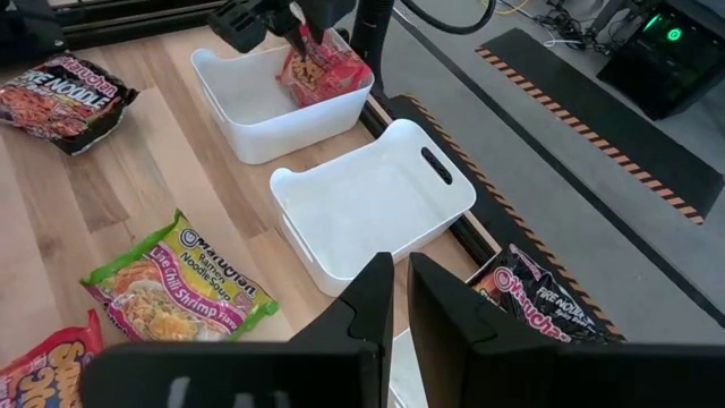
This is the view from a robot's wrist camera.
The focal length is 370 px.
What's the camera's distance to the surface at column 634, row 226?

166.5 centimeters.

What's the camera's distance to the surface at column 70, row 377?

3.6 centimeters.

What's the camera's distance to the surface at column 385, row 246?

43.4 centimeters.

